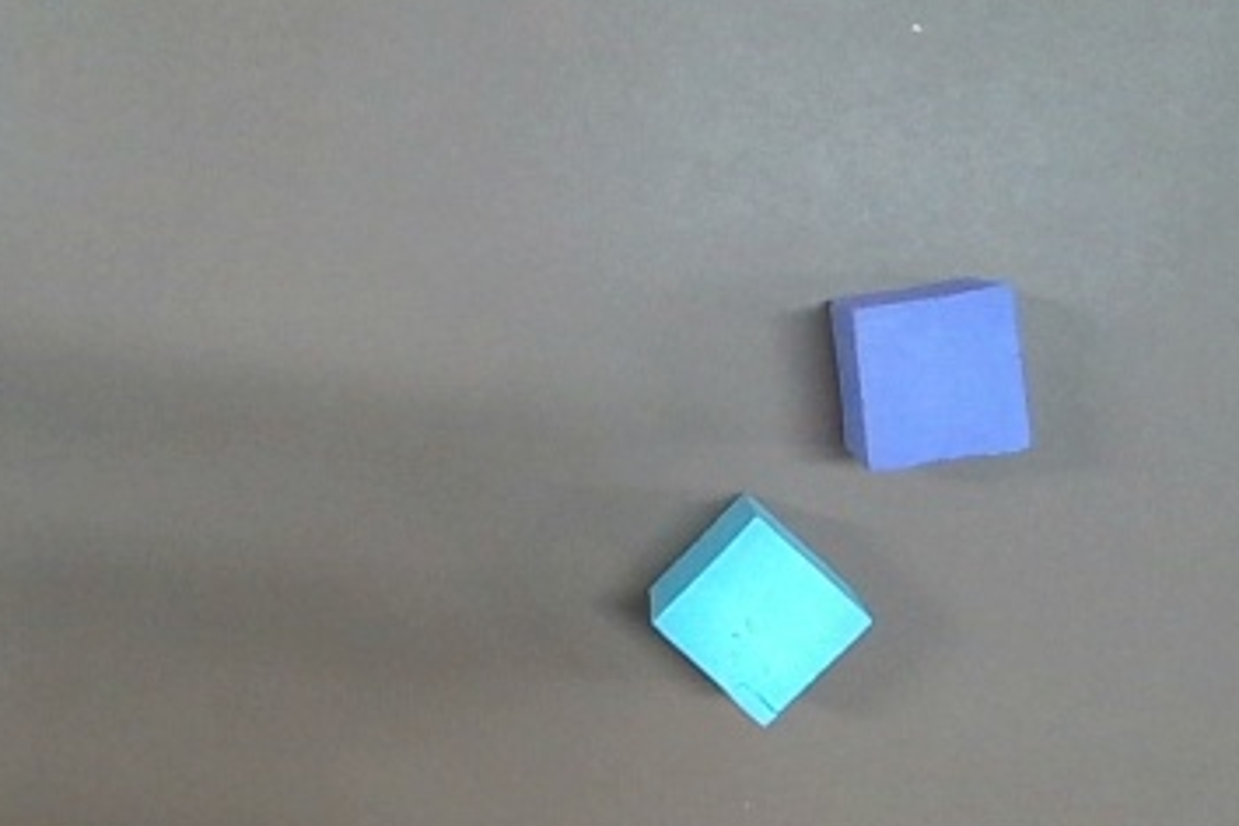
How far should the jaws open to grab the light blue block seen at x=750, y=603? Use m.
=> about 0.069 meters
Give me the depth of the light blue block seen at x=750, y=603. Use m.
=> about 0.516 meters
